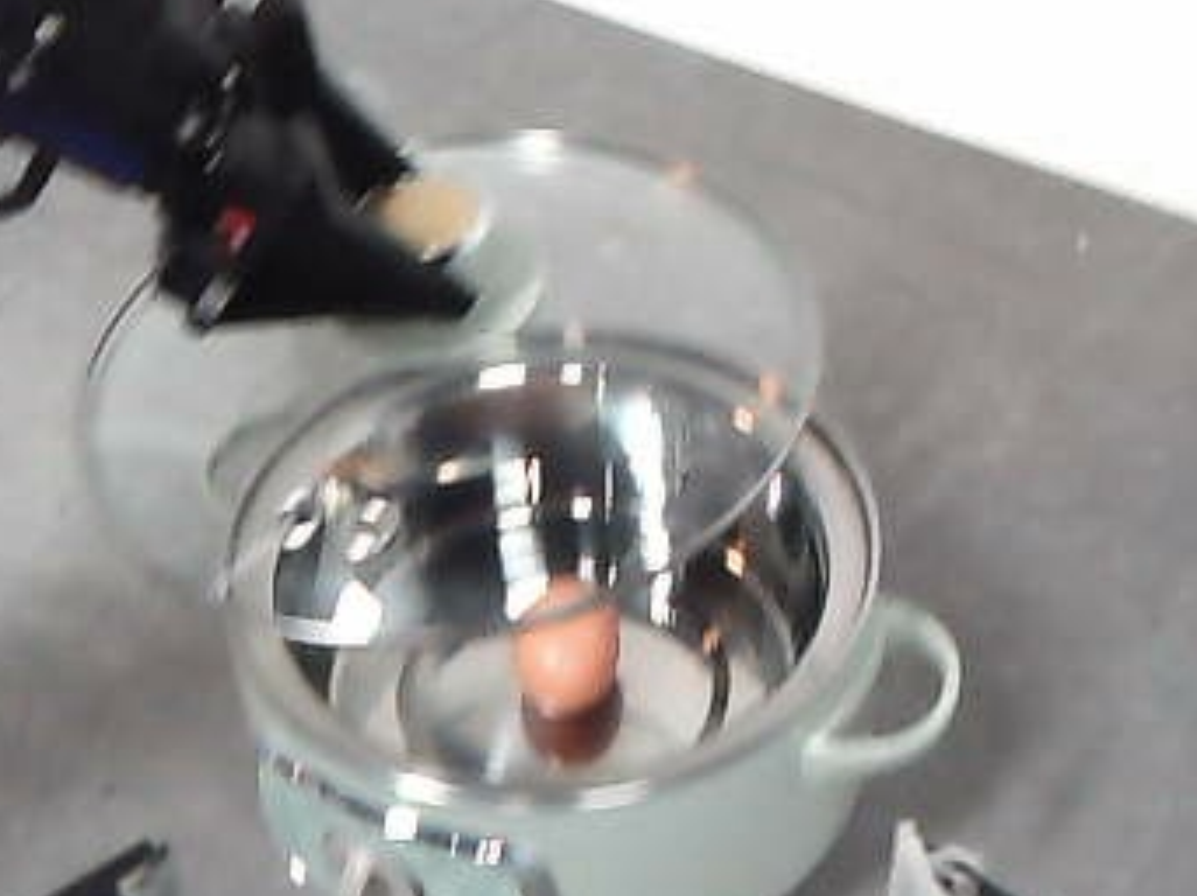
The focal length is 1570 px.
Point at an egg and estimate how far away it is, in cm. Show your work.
Location: (572, 649)
Endpoints: (567, 579), (567, 715)
Size in the image = 715 − 579 = 136 px
True size ≈ 5.2 cm
Distance from the camera = focal length × true size / size in the image = 1570 × 5.2 / 136 = 60.0 cm
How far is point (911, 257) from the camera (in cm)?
86.2
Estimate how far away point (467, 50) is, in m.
1.028
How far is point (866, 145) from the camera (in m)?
0.934
